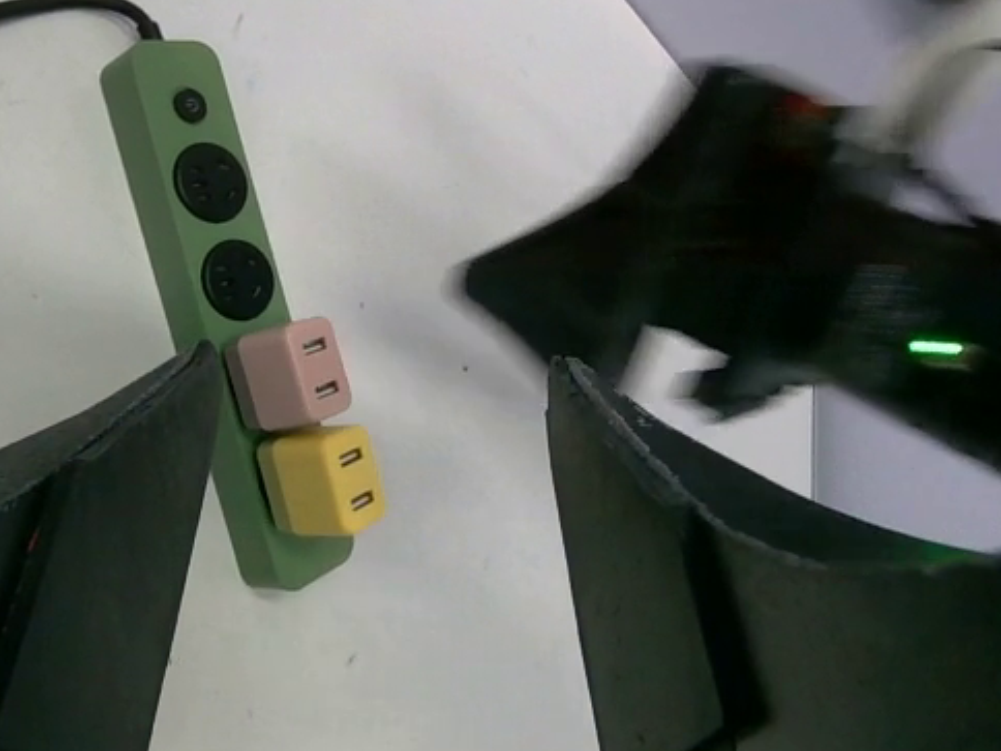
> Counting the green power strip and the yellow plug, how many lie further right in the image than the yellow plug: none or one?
None.
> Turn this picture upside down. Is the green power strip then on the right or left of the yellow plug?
Right.
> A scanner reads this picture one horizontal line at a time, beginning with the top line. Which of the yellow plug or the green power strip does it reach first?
The green power strip.
